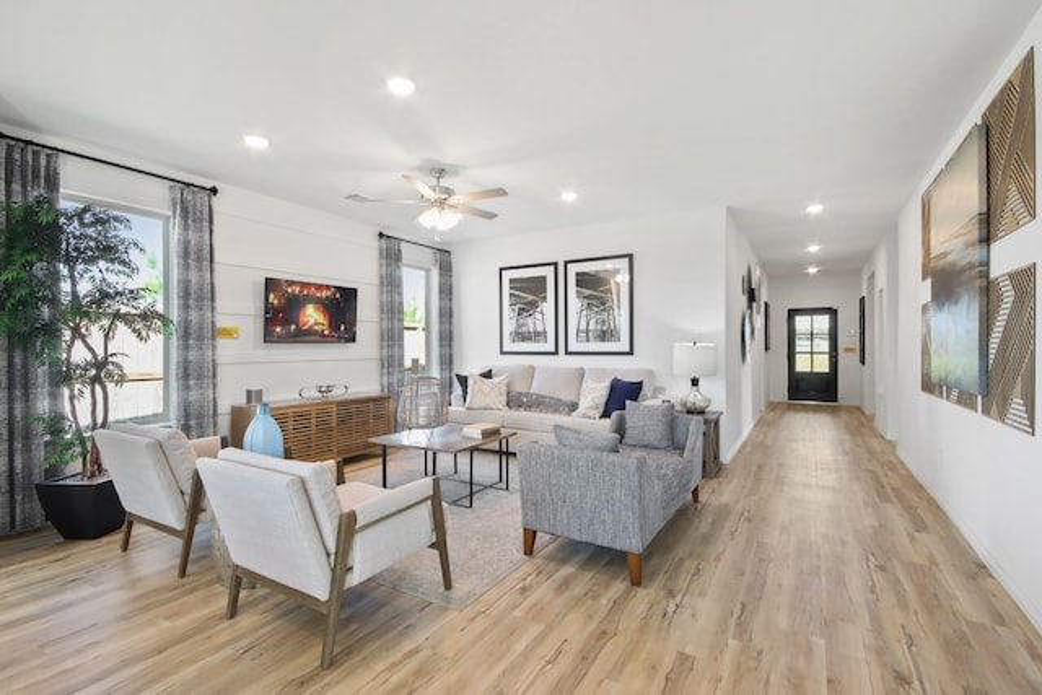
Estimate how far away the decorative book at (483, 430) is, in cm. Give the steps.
Edge pixels: (461, 431), (500, 431)
Real size ≈ 34.7 cm
Size in the image = 500 − 461 = 39 px
Focal length ≈ 490 px
Depth = focal length × real size ÷ size in the image = 490 × 34.7 ÷ 39 = 436.0 cm
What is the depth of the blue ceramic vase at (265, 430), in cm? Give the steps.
Edge pixels: (263, 403), (264, 455)
Real size ≈ 29.2 cm
Size in the image = √((264 − 263)² + (455 − 403)²) = 52 px
Depth = focal length × real size ÷ size in the image = 490 × 29.2 ÷ 52 = 275.2 cm
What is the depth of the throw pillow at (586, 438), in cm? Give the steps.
Edge pixels: (553, 434), (619, 444)
Real size ≈ 39.8 cm
Size in the image = √((619 − 553)² + (444 − 434)²) = 67 px
Depth = focal length × real size ÷ size in the image = 490 × 39.8 ÷ 67 = 291.1 cm
